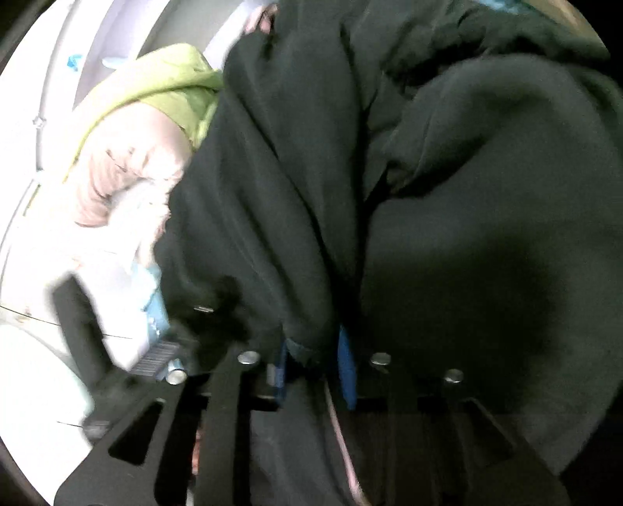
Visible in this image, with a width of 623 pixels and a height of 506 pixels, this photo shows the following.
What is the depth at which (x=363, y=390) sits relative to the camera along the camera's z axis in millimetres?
68

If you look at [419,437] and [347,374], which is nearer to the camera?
[419,437]

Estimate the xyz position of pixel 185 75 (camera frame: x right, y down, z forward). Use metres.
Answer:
(-0.322, -0.456, 0.418)

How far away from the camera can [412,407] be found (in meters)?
0.055

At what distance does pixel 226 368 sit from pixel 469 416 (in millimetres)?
83

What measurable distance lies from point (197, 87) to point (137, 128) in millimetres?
203

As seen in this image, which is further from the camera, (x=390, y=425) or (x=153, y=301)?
(x=153, y=301)

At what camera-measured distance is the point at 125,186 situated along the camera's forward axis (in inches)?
17.43

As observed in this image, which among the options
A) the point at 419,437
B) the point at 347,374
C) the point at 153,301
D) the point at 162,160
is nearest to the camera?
the point at 419,437

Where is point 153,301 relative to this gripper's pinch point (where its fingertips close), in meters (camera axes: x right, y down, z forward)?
(-0.598, 0.141, 0.616)

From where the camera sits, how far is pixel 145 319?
811 millimetres

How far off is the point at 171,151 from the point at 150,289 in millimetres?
549

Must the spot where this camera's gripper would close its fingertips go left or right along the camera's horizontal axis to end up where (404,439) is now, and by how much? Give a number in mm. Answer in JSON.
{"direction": "right", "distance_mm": 23}

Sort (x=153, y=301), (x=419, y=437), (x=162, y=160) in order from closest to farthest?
(x=419, y=437)
(x=162, y=160)
(x=153, y=301)

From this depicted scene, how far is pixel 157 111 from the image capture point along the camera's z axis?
39.9 centimetres

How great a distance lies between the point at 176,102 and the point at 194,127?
0.293 ft

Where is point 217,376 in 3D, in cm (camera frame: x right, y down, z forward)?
(-3.2, 4.2, 7.0)

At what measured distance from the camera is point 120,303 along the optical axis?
75.5 centimetres

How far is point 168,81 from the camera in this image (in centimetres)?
39.2

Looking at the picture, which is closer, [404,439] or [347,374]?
[404,439]

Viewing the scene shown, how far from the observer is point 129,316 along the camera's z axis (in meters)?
0.765

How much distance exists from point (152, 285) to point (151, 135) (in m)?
0.550

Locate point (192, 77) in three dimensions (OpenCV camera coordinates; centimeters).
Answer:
(-30.6, -45.3, 43.0)

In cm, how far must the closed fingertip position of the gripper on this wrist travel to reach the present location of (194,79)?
64.6

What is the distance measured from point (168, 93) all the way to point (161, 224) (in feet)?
1.106

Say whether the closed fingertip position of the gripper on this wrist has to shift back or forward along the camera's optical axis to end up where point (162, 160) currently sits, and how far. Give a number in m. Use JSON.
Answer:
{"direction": "forward", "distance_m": 0.288}

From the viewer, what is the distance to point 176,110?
1.402ft
